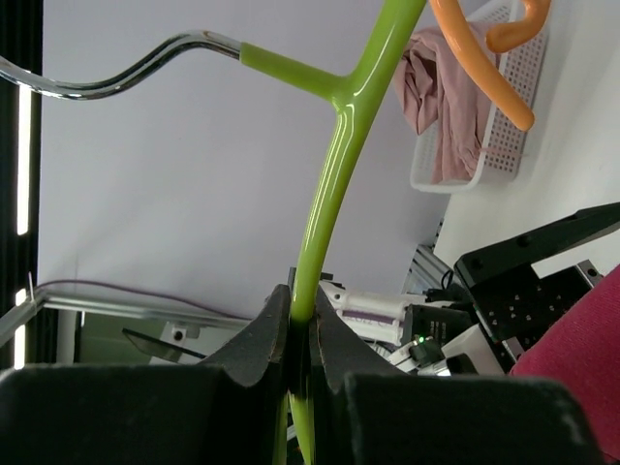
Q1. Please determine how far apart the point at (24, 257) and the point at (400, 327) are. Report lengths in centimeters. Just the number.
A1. 336.8

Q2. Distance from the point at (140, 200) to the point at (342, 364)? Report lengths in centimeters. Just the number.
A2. 91.0

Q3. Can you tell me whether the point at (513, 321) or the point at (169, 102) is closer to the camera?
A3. point at (513, 321)

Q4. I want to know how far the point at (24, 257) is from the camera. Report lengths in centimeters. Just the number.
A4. 288.5

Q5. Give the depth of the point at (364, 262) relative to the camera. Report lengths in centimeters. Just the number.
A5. 102.4

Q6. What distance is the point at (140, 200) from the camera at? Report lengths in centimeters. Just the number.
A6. 88.3

